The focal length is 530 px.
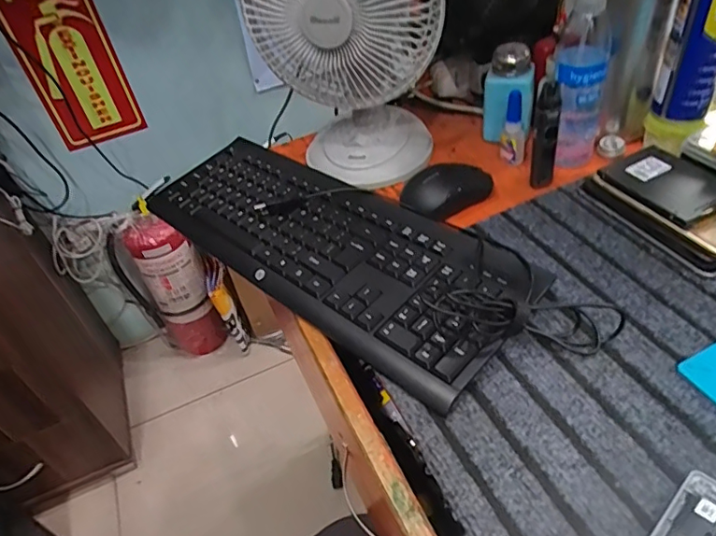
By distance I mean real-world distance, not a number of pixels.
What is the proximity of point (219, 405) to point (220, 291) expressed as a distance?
30.1 cm

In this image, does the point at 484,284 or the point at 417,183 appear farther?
the point at 417,183

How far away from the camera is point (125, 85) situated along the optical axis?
1.11 meters

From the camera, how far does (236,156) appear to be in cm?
64.0

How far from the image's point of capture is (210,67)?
4.010 feet

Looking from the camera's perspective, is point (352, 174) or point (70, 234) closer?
point (352, 174)

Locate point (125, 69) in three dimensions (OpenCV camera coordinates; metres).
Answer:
(-0.499, -0.427, 1.144)

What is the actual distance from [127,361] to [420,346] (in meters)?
1.35

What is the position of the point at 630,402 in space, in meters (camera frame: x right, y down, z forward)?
(0.188, 0.093, 0.367)

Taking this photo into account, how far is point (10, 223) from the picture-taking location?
1.05 m

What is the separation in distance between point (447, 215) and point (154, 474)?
1073mm

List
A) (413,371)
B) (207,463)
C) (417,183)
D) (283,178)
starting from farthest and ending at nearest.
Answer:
(207,463) > (283,178) > (417,183) > (413,371)

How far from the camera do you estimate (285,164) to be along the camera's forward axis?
61.1cm

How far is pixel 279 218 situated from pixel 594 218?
30.4 cm

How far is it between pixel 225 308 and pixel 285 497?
1.548 feet

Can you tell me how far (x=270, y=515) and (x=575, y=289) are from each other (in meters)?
0.91

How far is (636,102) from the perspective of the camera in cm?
56.5

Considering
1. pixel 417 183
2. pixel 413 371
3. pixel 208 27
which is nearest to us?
pixel 413 371

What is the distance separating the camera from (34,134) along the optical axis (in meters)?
1.51

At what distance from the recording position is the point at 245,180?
23.81 inches

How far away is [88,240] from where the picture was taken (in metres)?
1.30

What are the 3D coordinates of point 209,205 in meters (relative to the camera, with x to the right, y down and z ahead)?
(-0.164, -0.069, 0.591)

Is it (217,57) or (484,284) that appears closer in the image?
(484,284)
